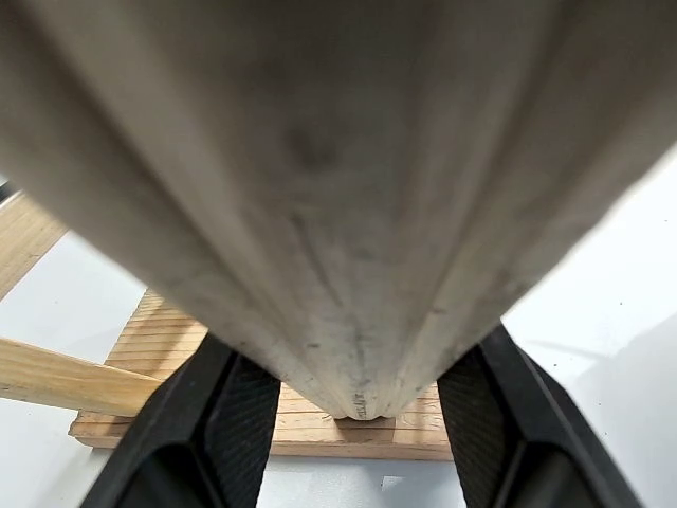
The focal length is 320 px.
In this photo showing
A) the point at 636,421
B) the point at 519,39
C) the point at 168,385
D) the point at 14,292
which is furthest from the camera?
the point at 14,292

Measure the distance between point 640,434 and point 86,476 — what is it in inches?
12.04

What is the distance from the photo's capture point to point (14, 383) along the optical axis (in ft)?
0.377

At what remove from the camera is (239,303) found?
2.09 inches

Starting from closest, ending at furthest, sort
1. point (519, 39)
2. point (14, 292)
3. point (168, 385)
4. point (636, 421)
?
point (519, 39) < point (168, 385) < point (636, 421) < point (14, 292)

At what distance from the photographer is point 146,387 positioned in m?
0.164

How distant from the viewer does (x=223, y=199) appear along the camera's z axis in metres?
0.038

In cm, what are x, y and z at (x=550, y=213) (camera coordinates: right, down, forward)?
(2.6, -0.8, 4.1)

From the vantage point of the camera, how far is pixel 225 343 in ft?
0.210

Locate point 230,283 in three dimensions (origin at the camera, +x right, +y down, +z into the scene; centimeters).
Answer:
(-1.8, 0.1, 4.9)

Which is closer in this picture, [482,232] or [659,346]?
[482,232]

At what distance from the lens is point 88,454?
7.88 inches

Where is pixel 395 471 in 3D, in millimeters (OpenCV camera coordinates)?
(24, 96, 157)

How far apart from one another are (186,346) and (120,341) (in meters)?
0.055

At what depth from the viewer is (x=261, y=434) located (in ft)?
0.238

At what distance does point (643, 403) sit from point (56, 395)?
0.886 feet

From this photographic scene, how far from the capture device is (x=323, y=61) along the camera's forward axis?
0.093 ft

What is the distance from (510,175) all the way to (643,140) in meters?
0.015

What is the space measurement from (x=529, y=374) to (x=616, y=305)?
19.3 cm

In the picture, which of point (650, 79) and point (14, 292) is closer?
point (650, 79)

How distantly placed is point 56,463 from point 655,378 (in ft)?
1.165

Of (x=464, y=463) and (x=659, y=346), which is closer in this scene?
(x=464, y=463)

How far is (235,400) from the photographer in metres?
0.062
